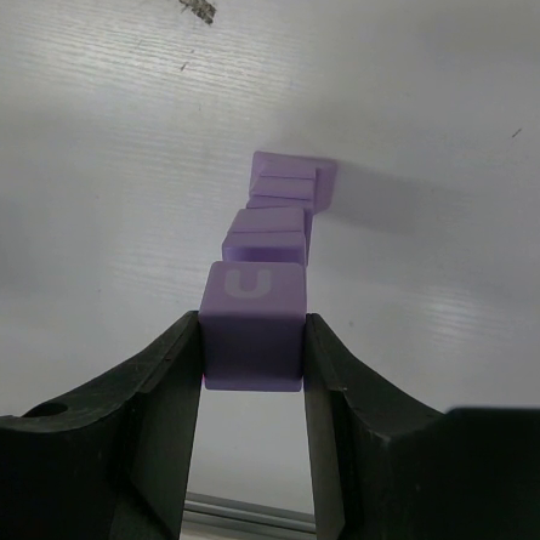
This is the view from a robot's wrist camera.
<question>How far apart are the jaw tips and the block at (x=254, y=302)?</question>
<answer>1.4 cm</answer>
